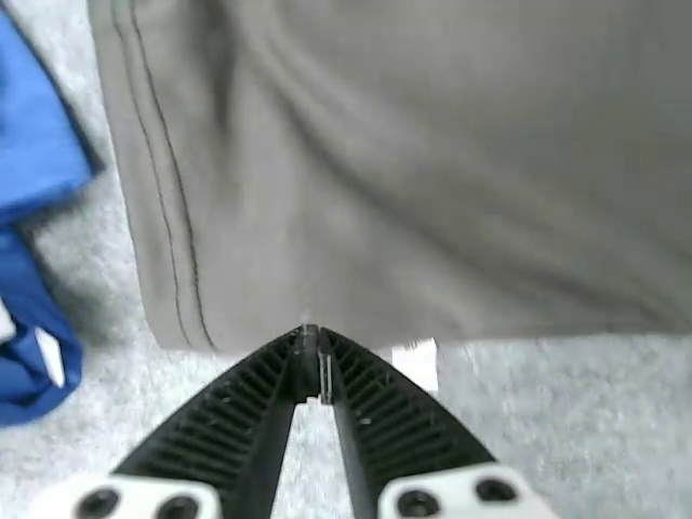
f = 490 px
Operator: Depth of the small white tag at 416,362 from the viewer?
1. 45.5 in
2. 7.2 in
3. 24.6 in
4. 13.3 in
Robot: 2
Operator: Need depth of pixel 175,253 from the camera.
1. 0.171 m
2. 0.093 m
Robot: 1
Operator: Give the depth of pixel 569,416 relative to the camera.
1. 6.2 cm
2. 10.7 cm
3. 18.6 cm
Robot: 3
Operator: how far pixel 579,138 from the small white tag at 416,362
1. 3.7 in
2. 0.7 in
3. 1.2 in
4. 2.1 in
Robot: 1
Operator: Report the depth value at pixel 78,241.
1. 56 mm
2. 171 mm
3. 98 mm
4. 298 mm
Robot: 2
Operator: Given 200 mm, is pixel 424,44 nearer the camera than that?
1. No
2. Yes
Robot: 2
